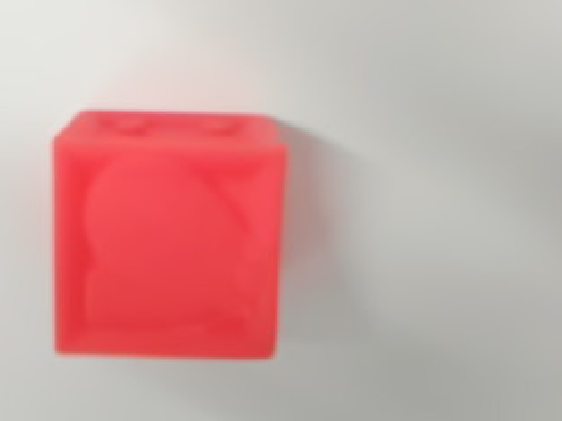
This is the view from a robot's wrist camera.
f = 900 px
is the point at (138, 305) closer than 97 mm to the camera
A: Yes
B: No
B
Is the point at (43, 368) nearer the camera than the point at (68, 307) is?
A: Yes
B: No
B
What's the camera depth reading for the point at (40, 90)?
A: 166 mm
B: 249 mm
B
